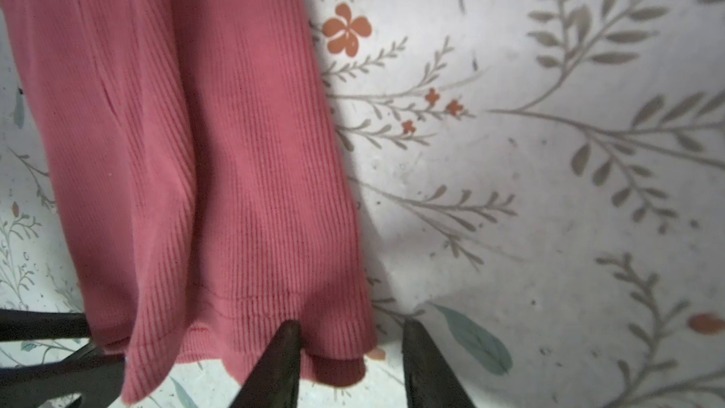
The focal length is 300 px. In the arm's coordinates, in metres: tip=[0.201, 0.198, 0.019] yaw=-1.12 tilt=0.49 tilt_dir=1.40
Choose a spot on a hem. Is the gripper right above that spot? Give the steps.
Hem: pixel (339, 338)
Going straight down, the gripper lands at: (353, 340)
Error right in the picture: about -0.004 m
Error up in the picture: about 0.000 m
Picture right, in the arm's axes = (cos(yaw), sin(yaw)) = (cos(-1.12), sin(-1.12)) = (0.436, -0.900)
Picture up, in the arm's axes = (-sin(yaw), cos(yaw)) = (0.900, 0.436)
Move = error right * picture right + error up * picture up = -0.004 * (0.436, -0.900) + 0.000 * (0.900, 0.436) = (-0.002, 0.004) m
New position = tip + move = (0.201, 0.198) + (-0.002, 0.004) = (0.199, 0.202) m
Distance to move = sqrt((-0.002)^2 + 0.004^2) = 0.004 m
Lined up (within 0.02 m)? 0.004 < 0.02, so yes
